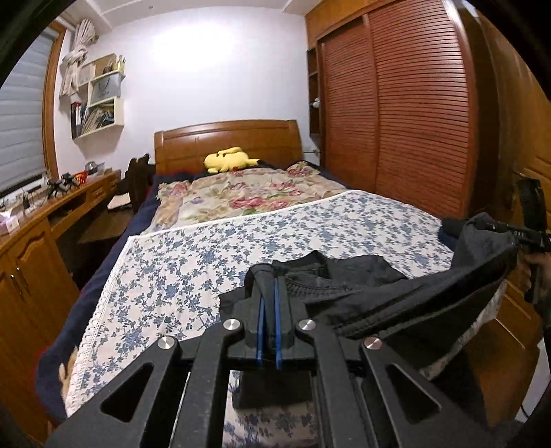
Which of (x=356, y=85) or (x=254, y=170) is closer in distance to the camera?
(x=356, y=85)

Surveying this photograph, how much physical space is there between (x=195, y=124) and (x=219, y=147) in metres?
0.347

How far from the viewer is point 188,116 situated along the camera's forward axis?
1.706 metres

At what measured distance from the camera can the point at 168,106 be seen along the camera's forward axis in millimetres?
1598

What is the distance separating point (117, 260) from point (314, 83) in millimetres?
2236

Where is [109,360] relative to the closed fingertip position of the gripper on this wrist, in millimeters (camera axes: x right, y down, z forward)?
(-342, 239, 162)

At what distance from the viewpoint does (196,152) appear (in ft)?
5.835

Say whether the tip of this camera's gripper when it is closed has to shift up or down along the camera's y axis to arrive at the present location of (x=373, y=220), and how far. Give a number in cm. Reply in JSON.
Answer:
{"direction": "up", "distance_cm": 8.9}

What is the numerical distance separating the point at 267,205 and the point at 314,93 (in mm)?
1531

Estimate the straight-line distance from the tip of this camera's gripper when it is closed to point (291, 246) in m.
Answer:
0.619

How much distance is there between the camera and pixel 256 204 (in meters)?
1.153

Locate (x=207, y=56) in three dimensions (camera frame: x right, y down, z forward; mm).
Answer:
(-617, -1723, 1486)

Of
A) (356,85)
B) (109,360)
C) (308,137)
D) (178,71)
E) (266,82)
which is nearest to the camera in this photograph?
(109,360)

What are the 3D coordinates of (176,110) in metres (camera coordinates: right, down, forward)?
(-0.889, -1.162, 1.638)

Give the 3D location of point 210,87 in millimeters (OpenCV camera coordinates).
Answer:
(-573, -1399, 1643)

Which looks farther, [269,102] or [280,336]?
[269,102]

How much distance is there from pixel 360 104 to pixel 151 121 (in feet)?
5.970

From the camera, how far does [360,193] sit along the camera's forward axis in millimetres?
1076

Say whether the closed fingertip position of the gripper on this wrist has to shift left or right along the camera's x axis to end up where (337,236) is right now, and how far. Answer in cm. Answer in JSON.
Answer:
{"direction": "right", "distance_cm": 25.7}

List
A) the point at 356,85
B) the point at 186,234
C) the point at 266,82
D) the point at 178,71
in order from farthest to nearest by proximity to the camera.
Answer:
the point at 266,82 → the point at 178,71 → the point at 356,85 → the point at 186,234

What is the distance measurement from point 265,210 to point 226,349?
3.346ft

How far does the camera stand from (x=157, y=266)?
0.643 meters

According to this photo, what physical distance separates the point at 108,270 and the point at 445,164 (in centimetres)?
151.8

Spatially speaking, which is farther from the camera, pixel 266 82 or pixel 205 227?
pixel 266 82

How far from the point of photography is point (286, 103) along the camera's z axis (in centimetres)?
191.7

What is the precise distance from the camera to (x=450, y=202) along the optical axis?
759 millimetres

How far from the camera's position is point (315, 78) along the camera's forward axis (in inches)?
67.52
